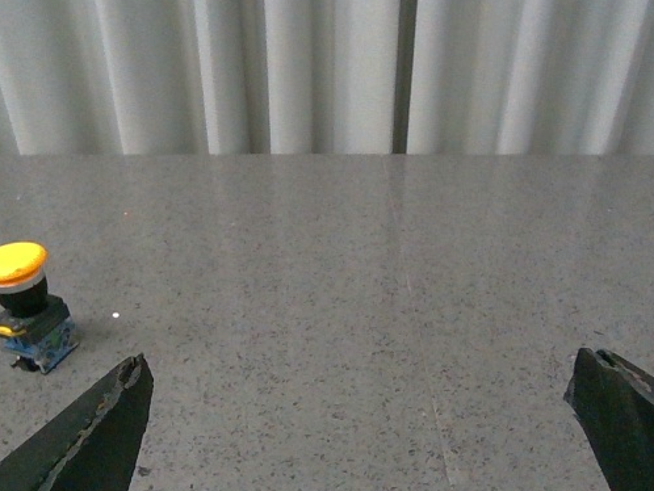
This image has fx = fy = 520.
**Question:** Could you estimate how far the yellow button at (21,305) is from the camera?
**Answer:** Approx. 300 mm

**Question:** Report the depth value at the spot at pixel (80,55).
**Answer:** Approx. 661 mm

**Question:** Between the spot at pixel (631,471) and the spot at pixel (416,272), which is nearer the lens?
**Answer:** The spot at pixel (631,471)

